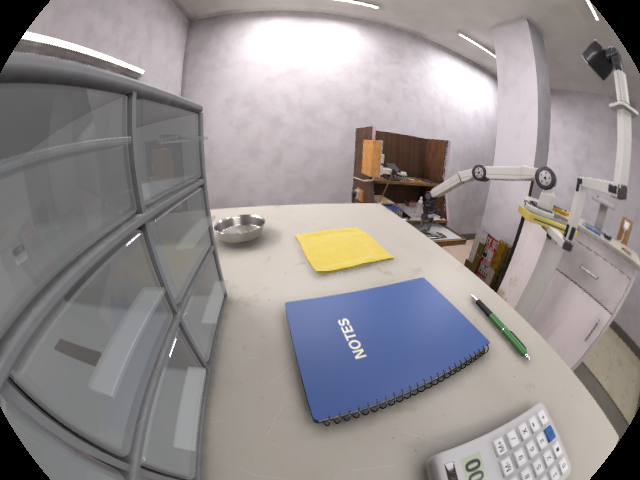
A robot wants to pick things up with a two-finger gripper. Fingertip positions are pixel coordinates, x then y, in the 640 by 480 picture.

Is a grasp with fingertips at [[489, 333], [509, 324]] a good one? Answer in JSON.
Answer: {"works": true}

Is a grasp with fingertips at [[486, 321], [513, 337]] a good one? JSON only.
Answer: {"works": false, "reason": "slips"}

